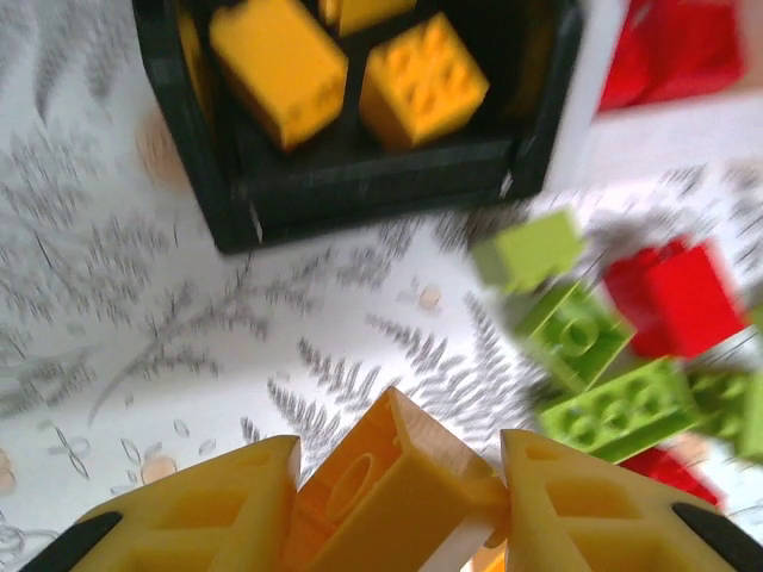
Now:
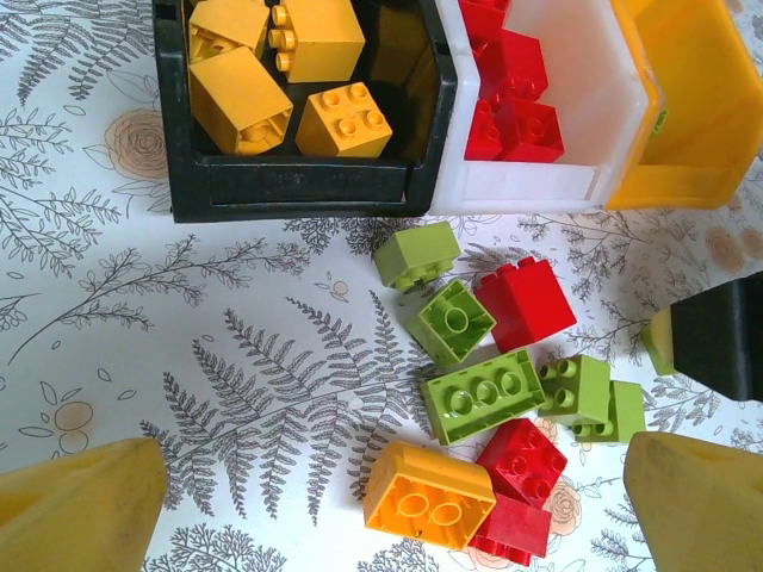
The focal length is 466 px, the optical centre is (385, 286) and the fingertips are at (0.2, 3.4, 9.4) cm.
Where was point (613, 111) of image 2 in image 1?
out of view
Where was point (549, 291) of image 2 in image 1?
[706, 289]
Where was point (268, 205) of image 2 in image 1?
[331, 220]
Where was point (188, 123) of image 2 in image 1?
[211, 145]
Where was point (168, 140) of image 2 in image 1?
[192, 177]
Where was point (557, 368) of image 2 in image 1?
[715, 379]
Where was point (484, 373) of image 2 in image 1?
[615, 388]
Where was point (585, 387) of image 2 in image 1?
[758, 414]
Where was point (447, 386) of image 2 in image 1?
[567, 409]
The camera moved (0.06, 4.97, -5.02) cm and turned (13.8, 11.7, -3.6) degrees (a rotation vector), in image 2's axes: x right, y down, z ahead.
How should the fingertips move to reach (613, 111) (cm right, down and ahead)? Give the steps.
In image 1: out of view, so can't triangulate
Depth ≈ 25.9 cm
Right of the camera ≈ 12.8 cm
Down from the camera ≈ -9.9 cm
Offset = (right, down, depth) - fingertips = (12.8, -9.9, 25.9) - (0.2, 3.4, 9.4) = (12.6, -13.3, 16.5) cm
If I closed now, would that point be between the fingertips? no
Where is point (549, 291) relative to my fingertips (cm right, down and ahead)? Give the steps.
In image 1: (706, 289)
Lens distortion: small
With the camera's turn undone = (706, 289) rotated by (-13.8, -11.7, 3.6) degrees = (585, 413)
Disparity in y = 413 - 291 = 122 px
Pixels from centre = 413 - 286 = 127 px
Depth = (focal length · move down - pixels from centre · move ahead) / disparity = (466 · 4.97 - 127 · (-5.02)) / 122 = (2316.02 - (-637.54)) / 122 = 2953.56 / 122 = 24.2 cm
Right of the camera = (x - centre x) · depth / focal length = (549 - 385) · 24.2 / 466 = 8.5 cm
Down from the camera = (y - centre y) · depth / focal length = (291 - 286) · 24.2 / 466 = 0.3 cm
Offset = (right, down, depth) - fingertips = (8.5, 0.3, 24.2) - (0.2, 3.4, 9.4) = (8.3, -3.1, 14.8) cm
If I closed now, would that point be between the fingertips? no
